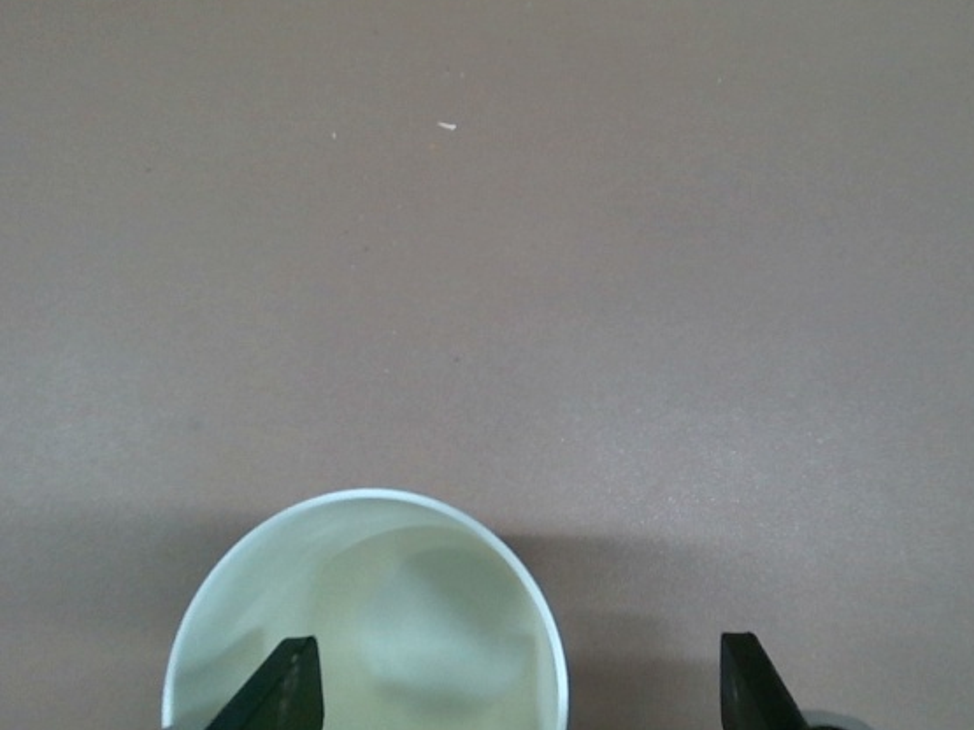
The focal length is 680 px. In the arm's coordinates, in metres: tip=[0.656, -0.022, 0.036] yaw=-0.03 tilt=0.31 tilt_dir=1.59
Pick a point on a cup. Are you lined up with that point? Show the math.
Cup: pixel (443, 658)
Where the gripper would land: (530, 624)
Gap right in the image ≈ -0.026 m
Gap up in the image ≈ -0.010 m
Image right, in the arm's axes = (cos(yaw), sin(yaw)) = (cos(-0.03), sin(-0.03)) = (1.000, -0.030)
Image up, in the arm's axes = (-sin(yaw), cos(yaw)) = (0.030, 1.000)
Move = gap right × image right + gap up × image up = -0.026 × (1.000, -0.030) + (-0.010) × (0.030, 1.000) = (-0.026, -0.009) m
Target = tip + move = (0.656, -0.022) + (-0.026, -0.009) = (0.630, -0.031) m
Distance to move = √((-0.026)² + (-0.009)²) = 0.028 m
Lined up (within 0.02 m)? 0.028 ≥ 0.02, so no
